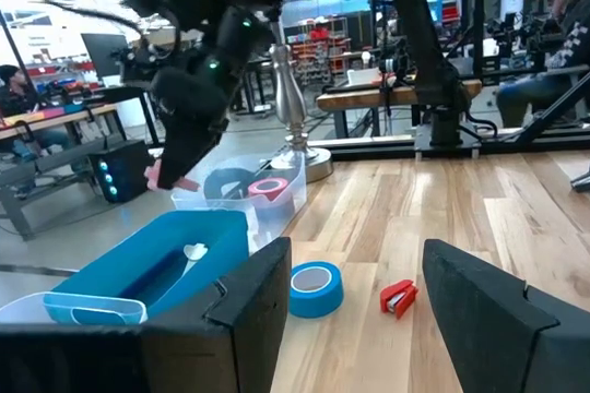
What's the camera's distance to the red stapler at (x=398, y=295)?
It's roughly 35.0 cm from the lens.

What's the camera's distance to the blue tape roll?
It's roughly 38.0 cm from the lens.

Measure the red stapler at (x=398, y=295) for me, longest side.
My estimate is 4.2 cm.

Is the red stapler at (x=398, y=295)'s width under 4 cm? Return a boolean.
True

